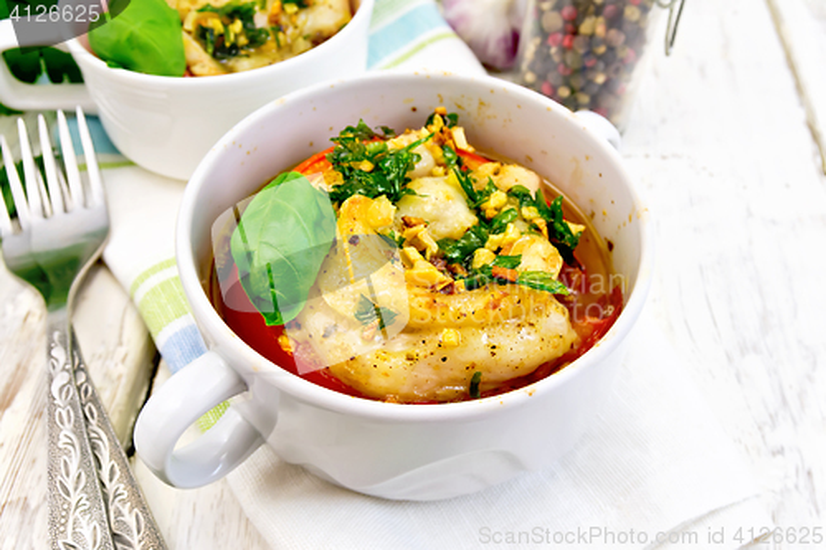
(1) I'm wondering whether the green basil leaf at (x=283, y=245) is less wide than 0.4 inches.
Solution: no
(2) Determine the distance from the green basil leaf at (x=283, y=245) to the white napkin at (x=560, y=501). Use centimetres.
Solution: 10 centimetres
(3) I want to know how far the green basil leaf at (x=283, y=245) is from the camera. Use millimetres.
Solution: 241 millimetres
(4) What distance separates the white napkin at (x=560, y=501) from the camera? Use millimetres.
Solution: 267 millimetres
